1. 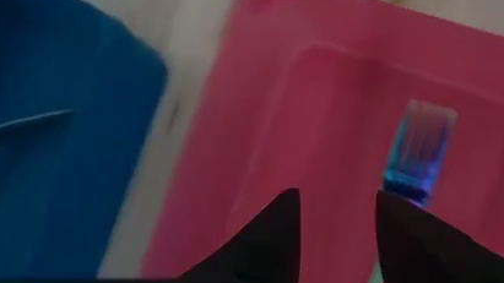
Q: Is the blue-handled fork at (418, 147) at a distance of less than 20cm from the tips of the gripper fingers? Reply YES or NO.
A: YES
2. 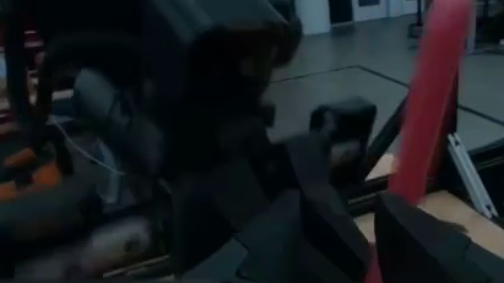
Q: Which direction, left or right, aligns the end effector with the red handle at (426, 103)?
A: right
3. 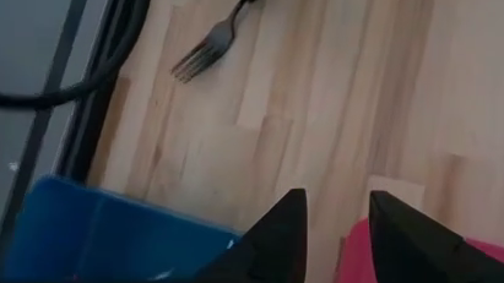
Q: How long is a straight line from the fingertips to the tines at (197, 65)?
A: 28.7cm
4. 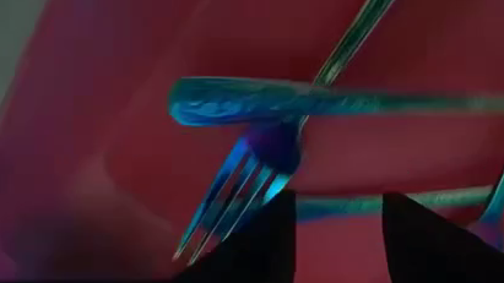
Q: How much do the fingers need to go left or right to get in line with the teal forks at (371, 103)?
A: 1.0cm right
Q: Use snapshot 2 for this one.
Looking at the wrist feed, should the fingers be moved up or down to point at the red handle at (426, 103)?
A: up
